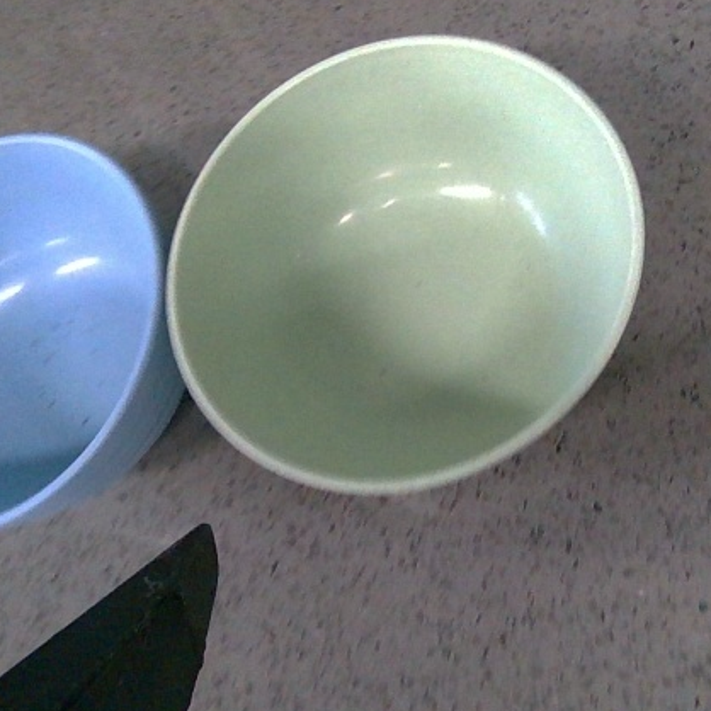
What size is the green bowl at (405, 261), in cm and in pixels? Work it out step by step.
Real size: about 13.1 cm
Edge pixels: (184, 374), (625, 154)
Size in pixels = sqrt((625 - 184)^2 + (374 - 154)^2) = 493 px
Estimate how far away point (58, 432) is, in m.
0.255
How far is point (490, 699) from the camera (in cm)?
20.1
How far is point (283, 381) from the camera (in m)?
0.214
